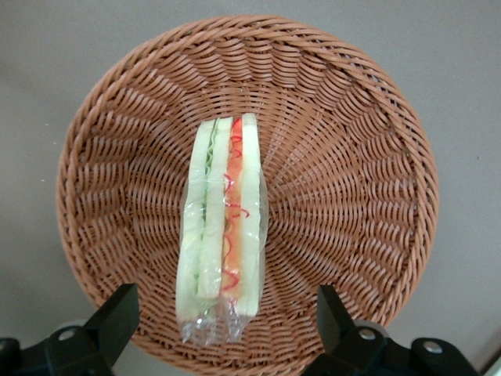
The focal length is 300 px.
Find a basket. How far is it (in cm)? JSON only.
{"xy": [368, 180], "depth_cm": 26.9}
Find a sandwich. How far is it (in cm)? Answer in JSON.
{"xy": [221, 236], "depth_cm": 18.4}
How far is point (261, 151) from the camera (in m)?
0.262
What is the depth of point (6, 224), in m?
0.296
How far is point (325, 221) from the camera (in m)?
0.273
